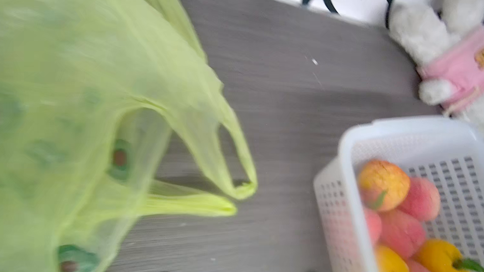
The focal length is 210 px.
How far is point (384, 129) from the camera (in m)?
0.249
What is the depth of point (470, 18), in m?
0.405
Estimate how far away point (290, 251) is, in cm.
28.7
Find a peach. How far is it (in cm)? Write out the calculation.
Location: (420, 205)
Edge pixels: (415, 217), (430, 181)
Apparent size = sqrt((430 - 415)**2 + (217 - 181)**2) = 39 px
Physical size ~ 5.7 cm
Depth = focal length * physical size / apparent size = 210 * 5.7 / 39 = 30.7 cm
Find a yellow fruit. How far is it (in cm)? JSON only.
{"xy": [393, 268], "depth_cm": 26.0}
